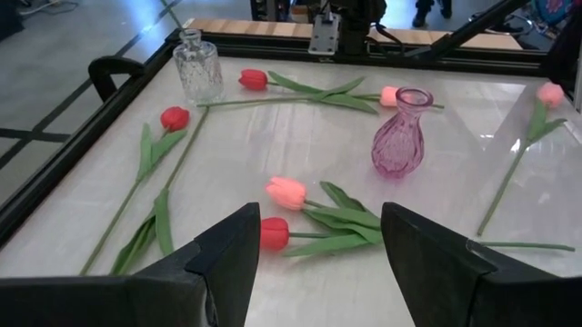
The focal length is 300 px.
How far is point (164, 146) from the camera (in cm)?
39.9
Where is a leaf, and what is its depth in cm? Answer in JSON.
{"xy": [160, 203], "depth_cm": 33.3}
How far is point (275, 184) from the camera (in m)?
0.33
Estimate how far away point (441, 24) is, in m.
2.68
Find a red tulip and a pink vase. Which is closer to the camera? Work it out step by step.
Red tulip: at (175, 118), depth ≈ 42.8 cm
Pink vase: at (398, 141), depth ≈ 33.2 cm
Depths: 33.2 < 42.8
Answer: pink vase
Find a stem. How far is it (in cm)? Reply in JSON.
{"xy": [526, 144], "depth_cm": 40.9}
